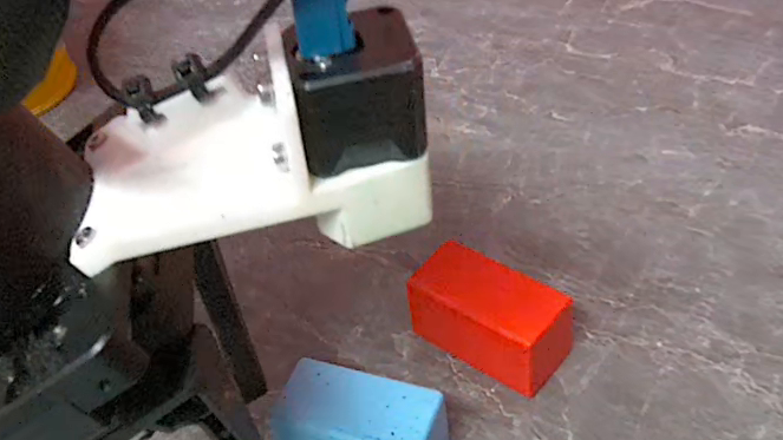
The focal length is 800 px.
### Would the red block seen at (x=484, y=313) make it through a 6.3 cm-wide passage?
yes

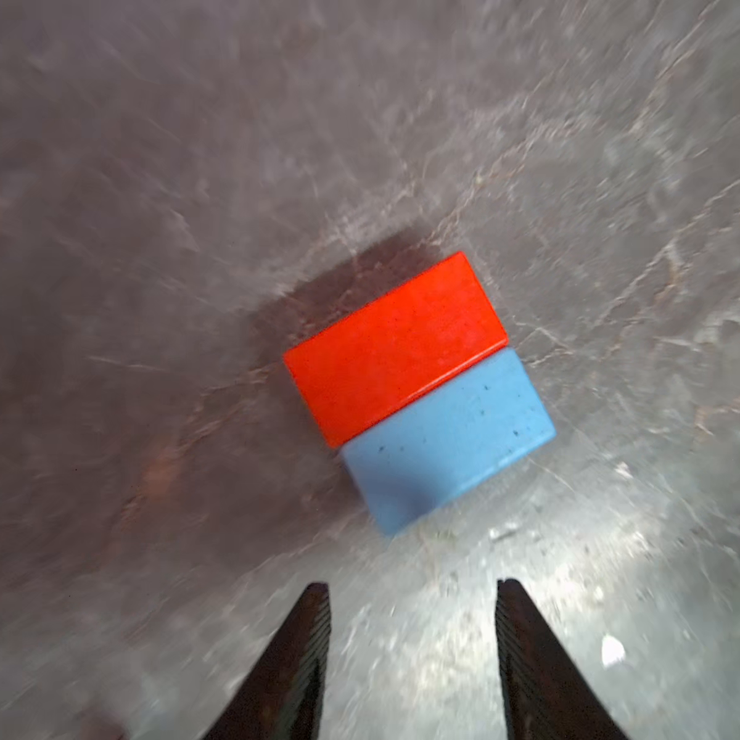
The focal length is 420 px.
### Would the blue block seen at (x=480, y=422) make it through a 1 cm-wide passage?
no

